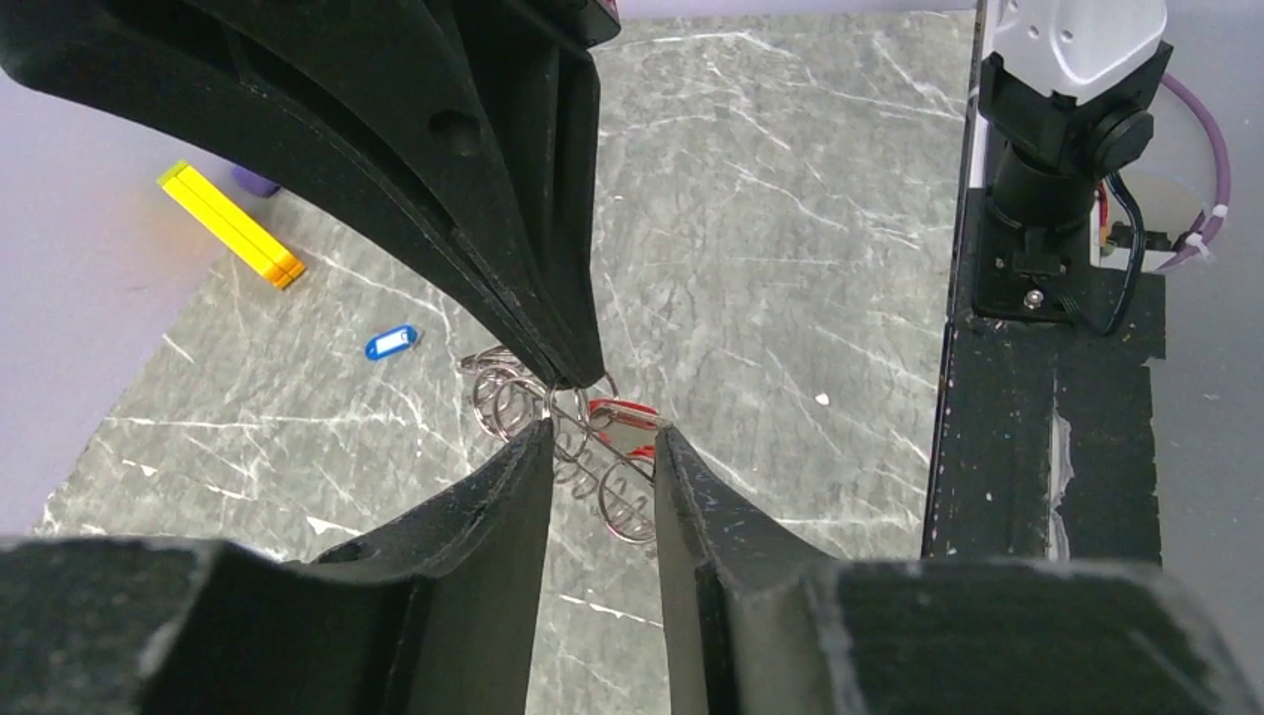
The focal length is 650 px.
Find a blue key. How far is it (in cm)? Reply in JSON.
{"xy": [392, 341], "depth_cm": 55.7}
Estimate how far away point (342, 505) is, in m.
0.494
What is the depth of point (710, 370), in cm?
47.8
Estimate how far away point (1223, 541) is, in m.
0.349
